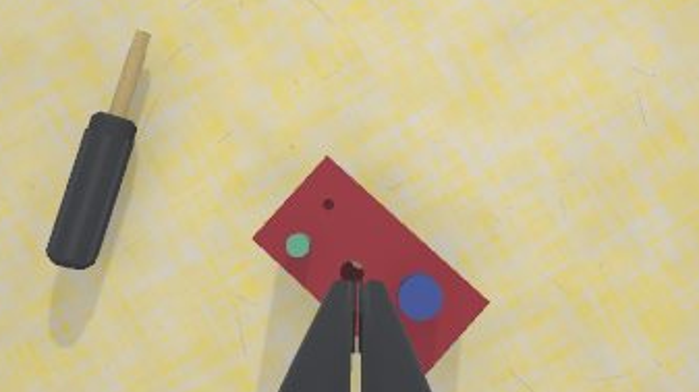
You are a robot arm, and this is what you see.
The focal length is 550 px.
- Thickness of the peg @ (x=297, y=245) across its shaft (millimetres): 9
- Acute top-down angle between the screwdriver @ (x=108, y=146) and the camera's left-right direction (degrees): 74
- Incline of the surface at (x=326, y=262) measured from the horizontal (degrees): 0
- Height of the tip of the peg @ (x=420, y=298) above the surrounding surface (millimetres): 10
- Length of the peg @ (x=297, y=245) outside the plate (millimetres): 7
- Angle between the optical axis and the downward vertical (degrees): 4
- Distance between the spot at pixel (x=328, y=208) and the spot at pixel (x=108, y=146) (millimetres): 120
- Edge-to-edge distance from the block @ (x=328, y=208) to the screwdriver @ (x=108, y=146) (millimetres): 83
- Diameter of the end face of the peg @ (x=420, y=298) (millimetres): 16
